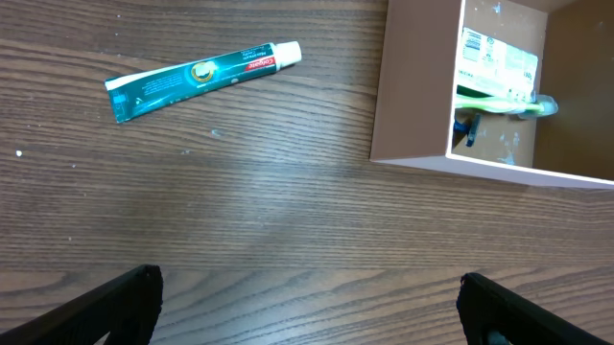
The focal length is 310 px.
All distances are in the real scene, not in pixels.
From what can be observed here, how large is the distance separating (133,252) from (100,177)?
0.061m

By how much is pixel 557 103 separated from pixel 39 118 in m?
0.447

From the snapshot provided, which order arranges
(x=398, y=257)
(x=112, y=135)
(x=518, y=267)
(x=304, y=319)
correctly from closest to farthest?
1. (x=112, y=135)
2. (x=304, y=319)
3. (x=398, y=257)
4. (x=518, y=267)

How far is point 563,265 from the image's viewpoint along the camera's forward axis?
336mm

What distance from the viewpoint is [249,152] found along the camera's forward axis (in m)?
0.255

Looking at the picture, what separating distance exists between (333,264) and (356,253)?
23 mm

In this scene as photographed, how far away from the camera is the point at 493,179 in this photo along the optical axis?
0.313 metres

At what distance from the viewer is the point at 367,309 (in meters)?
0.281

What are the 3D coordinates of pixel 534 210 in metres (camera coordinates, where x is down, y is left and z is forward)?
(0.039, -0.241, 0.327)

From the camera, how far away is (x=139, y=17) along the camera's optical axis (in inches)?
9.27

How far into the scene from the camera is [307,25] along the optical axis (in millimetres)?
267

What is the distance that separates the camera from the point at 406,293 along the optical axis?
0.952 feet

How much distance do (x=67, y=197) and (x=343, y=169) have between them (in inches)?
8.41

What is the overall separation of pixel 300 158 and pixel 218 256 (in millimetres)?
104

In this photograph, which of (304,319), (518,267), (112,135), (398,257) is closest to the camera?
(112,135)

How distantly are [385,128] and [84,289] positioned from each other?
260mm

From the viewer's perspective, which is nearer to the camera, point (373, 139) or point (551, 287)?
point (373, 139)

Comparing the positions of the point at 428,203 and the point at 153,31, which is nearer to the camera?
the point at 153,31

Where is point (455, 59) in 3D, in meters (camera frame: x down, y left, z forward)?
(-0.067, -0.087, 0.182)

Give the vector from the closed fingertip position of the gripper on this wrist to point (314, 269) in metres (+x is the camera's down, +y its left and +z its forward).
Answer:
(0.049, -0.006, 0.174)

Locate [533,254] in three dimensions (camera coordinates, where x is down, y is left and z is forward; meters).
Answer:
(0.086, -0.239, 0.327)

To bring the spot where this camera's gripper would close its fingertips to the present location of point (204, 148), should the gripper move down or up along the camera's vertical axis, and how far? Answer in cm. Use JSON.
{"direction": "up", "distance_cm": 5.4}

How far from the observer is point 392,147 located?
240mm

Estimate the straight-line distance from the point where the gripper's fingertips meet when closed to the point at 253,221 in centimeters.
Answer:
16.7

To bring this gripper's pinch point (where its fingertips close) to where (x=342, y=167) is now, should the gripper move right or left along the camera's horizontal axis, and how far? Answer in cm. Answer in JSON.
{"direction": "right", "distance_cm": 3.1}

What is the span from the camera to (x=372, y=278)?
0.282 meters

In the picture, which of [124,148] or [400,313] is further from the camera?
[400,313]
